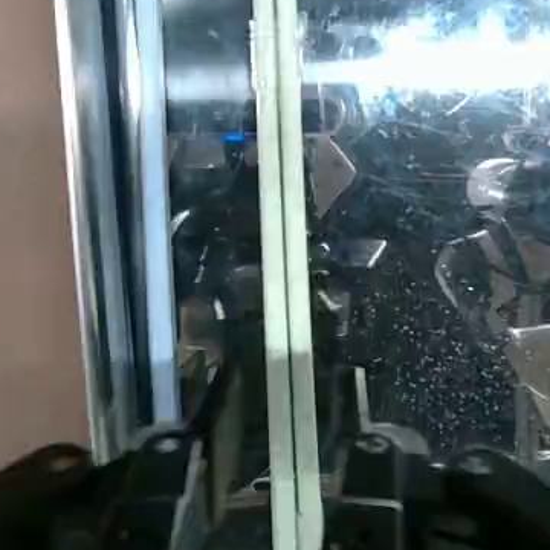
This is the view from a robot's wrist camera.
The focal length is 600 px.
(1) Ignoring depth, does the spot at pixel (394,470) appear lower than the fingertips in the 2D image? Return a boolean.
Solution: True
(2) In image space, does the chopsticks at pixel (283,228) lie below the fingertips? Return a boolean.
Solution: False
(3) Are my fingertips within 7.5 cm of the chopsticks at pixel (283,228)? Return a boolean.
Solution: True
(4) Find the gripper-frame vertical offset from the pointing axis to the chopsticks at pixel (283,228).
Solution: Up: 4.3 cm
